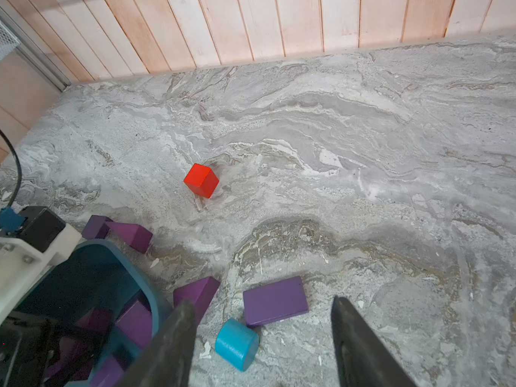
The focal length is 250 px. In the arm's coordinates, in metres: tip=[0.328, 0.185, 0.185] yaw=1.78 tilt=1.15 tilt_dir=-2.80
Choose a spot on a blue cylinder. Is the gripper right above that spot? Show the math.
Blue cylinder: at (236, 342)
Going straight down, the gripper lands at: (319, 354)
Error right in the picture ~ -0.068 m
Error up in the picture ~ 0.007 m
Picture right, in the arm's axes = (cos(yaw), sin(yaw)) = (cos(1.78), sin(1.78)) = (-0.208, 0.978)
Picture up, in the arm's axes = (-sin(yaw), cos(yaw)) = (-0.978, -0.208)
Move = error right * picture right + error up * picture up = -0.068 * (-0.208, 0.978) + 0.007 * (-0.978, -0.208) = (0.007, -0.068) m
New position = tip + move = (0.328, 0.185) + (0.007, -0.068) = (0.335, 0.117) m
Length of the move = sqrt(0.007**2 + (-0.068)**2) = 0.068 m
Lined up (within 0.02 m)? 0.068 >= 0.02, so no
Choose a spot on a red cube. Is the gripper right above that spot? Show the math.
Red cube: at (201, 180)
Going straight down, the gripper lands at: (319, 354)
Error right in the picture ~ -0.129 m
Error up in the picture ~ 0.176 m
Picture right, in the arm's axes = (cos(yaw), sin(yaw)) = (cos(1.78), sin(1.78)) = (-0.208, 0.978)
Picture up, in the arm's axes = (-sin(yaw), cos(yaw)) = (-0.978, -0.208)
Move = error right * picture right + error up * picture up = -0.129 * (-0.208, 0.978) + 0.176 * (-0.978, -0.208) = (-0.145, -0.163) m
New position = tip + move = (0.328, 0.185) + (-0.145, -0.163) = (0.183, 0.022) m
Length of the move = sqrt((-0.145)**2 + (-0.163)**2) = 0.218 m
Lined up (within 0.02 m)? 0.218 >= 0.02, so no
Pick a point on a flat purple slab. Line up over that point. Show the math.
Flat purple slab: at (283, 298)
Going straight down, the gripper lands at: (319, 354)
Error right in the picture ~ -0.028 m
Error up in the picture ~ 0.042 m
Picture right, in the arm's axes = (cos(yaw), sin(yaw)) = (cos(1.78), sin(1.78)) = (-0.208, 0.978)
Picture up, in the arm's axes = (-sin(yaw), cos(yaw)) = (-0.978, -0.208)
Move = error right * picture right + error up * picture up = -0.028 * (-0.208, 0.978) + 0.042 * (-0.978, -0.208) = (-0.035, -0.036) m
New position = tip + move = (0.328, 0.185) + (-0.035, -0.036) = (0.293, 0.149) m
Length of the move = sqrt((-0.035)**2 + (-0.036)**2) = 0.050 m
Lined up already (within 0.02 m)? 0.050 >= 0.02, so no
